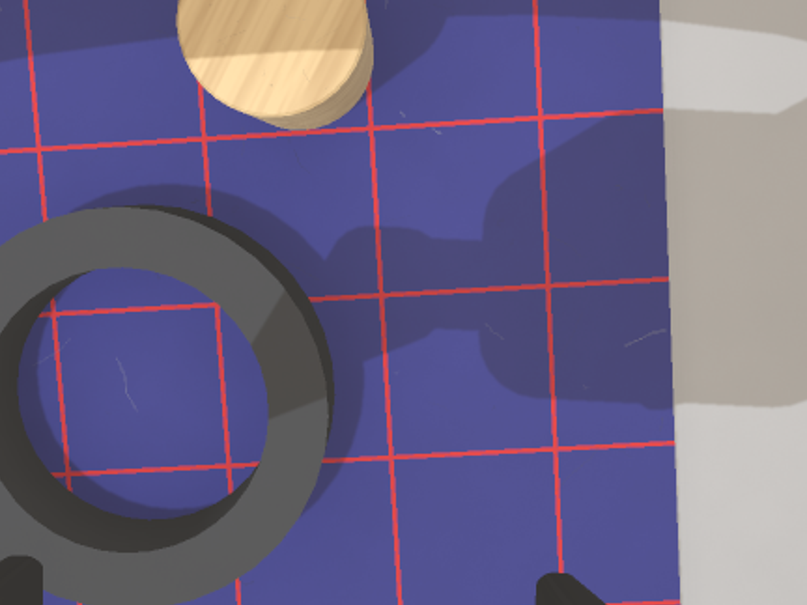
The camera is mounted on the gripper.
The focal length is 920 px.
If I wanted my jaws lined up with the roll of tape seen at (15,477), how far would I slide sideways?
About 8.1 cm left.
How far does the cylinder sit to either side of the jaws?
Just about 0.5 cm left.
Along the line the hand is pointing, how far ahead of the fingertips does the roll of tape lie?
8.7 cm ahead.
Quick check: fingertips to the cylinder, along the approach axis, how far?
Close to 4.1 cm.
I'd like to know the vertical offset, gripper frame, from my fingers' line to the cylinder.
Estimate: 10.8 cm up.
